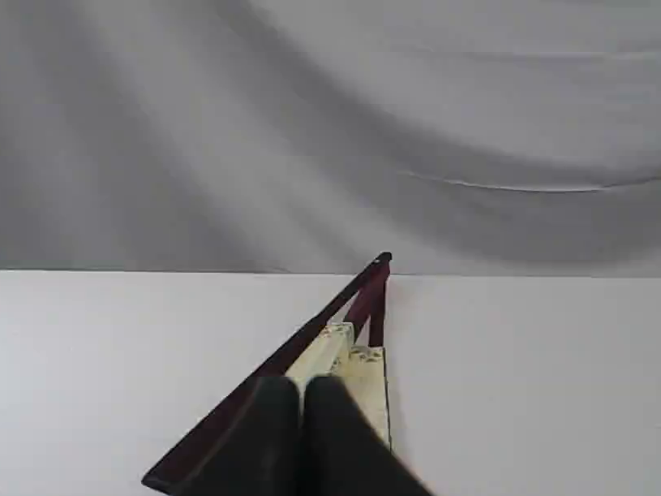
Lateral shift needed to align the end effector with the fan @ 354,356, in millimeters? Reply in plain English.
For the fingers to line up with the fan @ 354,356, the hand should shift 44 millimeters right.

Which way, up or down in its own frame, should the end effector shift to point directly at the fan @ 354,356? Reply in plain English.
In the gripper frame, pointing straight at the fan @ 354,356 requires the gripper to move down.

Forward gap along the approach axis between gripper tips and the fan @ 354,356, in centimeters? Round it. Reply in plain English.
Counting only the direction the gripper points, the fan @ 354,356 is ahead of the jaw tips by 39 centimeters.

